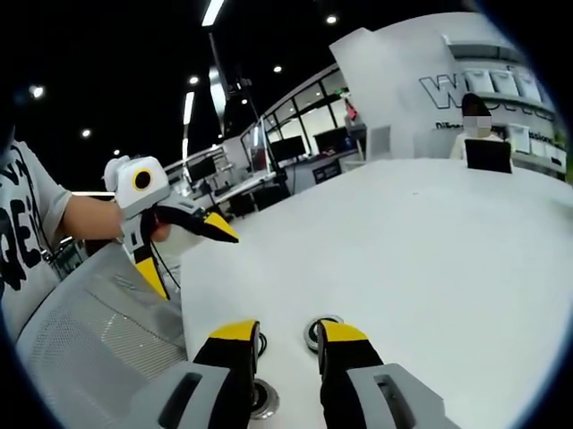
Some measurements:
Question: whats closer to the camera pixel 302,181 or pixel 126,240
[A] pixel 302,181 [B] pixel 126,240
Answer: [B] pixel 126,240

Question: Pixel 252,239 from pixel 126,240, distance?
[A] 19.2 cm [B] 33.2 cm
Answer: [B] 33.2 cm

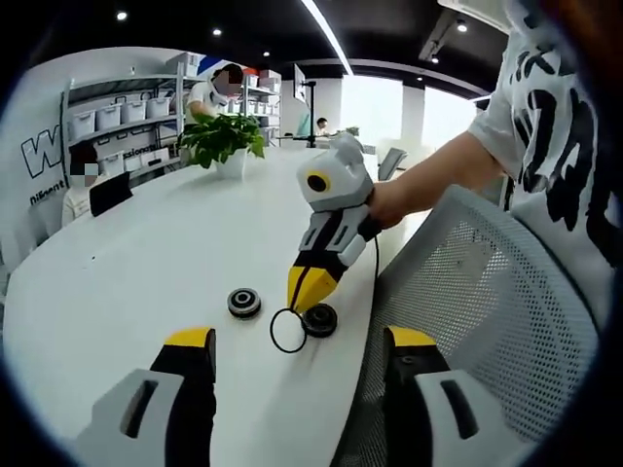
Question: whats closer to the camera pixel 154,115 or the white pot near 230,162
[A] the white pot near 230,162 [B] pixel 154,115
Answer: [A] the white pot near 230,162

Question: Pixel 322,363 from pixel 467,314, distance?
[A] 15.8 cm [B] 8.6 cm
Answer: [A] 15.8 cm

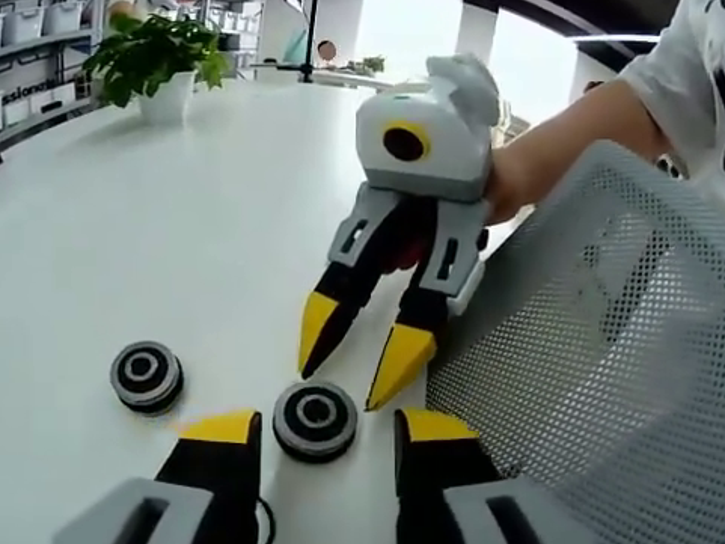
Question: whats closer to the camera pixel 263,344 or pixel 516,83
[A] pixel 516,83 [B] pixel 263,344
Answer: [B] pixel 263,344

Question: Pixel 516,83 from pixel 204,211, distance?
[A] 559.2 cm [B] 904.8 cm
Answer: [A] 559.2 cm

